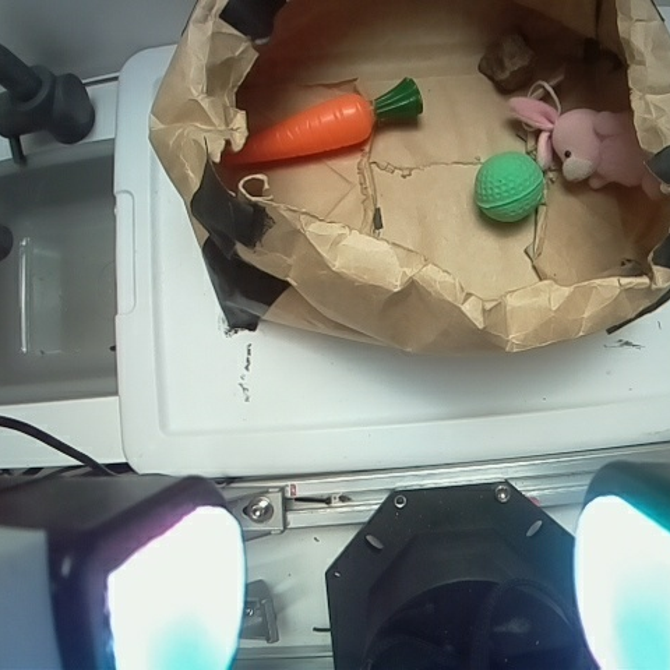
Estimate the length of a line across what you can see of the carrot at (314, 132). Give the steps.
Real span ≈ 12.9 cm
Opposite edges: (231, 164), (419, 93)
Span in pixels = √((419 - 231)² + (164 - 93)²) = 201 px
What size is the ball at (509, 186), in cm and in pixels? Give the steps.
Real span ≈ 4.1 cm
Opposite edges: (509, 152), (509, 222)
Span in pixels = 222 - 152 = 70 px
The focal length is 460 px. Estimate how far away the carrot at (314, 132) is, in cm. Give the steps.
Depth = focal length · real span / span in pixels = 460 · 12.9 / 201 = 29.5 cm
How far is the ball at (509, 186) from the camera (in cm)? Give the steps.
Depth = focal length · real span / span in pixels = 460 · 4.1 / 70 = 26.9 cm
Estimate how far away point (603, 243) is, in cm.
28.9
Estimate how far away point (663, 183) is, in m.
0.192
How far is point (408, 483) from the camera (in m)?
0.282
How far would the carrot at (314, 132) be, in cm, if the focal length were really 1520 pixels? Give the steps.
Depth = focal length · real span / span in pixels = 1520 · 12.9 / 201 = 97.6 cm
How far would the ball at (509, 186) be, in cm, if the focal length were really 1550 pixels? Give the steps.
Depth = focal length · real span / span in pixels = 1550 · 4.1 / 70 = 90.8 cm
